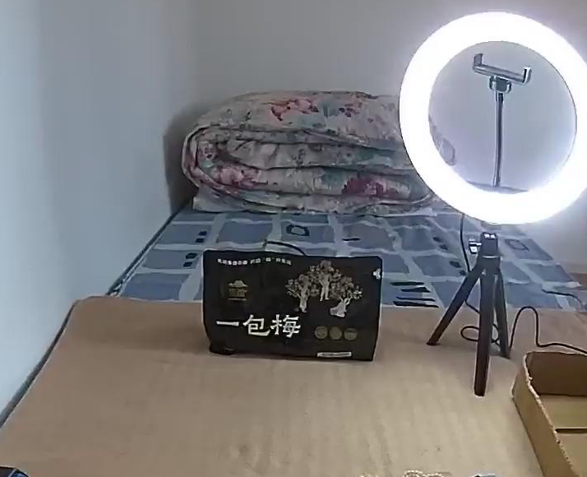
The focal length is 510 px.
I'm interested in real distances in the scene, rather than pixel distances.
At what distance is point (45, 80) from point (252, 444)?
0.573 m

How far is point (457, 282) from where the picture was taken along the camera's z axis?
3.248 ft

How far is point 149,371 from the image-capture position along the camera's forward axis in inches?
24.58

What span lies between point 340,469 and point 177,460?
0.556ft

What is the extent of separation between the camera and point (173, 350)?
0.677 meters

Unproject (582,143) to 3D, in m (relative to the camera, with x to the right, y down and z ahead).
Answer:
(0.353, -0.130, 0.544)

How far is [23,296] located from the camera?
60.3cm

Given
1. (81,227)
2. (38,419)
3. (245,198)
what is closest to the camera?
(38,419)

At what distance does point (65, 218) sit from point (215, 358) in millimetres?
328

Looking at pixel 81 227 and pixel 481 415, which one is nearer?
pixel 481 415

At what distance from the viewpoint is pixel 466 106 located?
1805 mm

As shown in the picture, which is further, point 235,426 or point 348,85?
point 348,85

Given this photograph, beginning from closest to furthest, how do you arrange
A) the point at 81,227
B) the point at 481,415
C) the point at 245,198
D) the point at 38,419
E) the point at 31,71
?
the point at 38,419
the point at 481,415
the point at 31,71
the point at 81,227
the point at 245,198

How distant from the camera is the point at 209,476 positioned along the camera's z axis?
455mm

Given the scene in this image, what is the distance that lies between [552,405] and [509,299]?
36.3 cm

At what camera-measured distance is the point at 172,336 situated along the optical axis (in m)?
0.715

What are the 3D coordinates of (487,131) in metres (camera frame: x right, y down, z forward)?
(0.746, -0.429, 1.828)

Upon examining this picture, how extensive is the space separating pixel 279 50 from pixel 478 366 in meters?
1.389

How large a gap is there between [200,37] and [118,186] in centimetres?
92.9

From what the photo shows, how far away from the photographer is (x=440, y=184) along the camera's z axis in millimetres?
605

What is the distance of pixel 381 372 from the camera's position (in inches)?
25.50

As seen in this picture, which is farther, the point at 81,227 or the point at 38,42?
the point at 81,227

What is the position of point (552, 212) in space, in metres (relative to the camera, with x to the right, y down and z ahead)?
(0.328, -0.045, 0.584)
